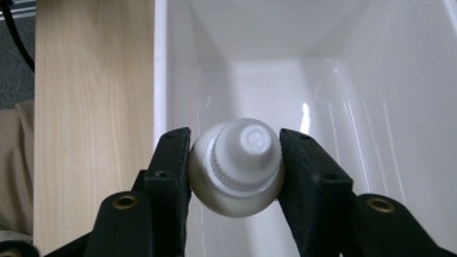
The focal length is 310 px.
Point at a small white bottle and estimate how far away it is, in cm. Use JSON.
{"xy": [238, 168], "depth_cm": 8.2}
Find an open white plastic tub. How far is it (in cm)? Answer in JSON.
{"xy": [327, 39], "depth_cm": 27.6}
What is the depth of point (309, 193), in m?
0.076
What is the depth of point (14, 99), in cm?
102.7
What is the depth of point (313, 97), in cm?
29.7
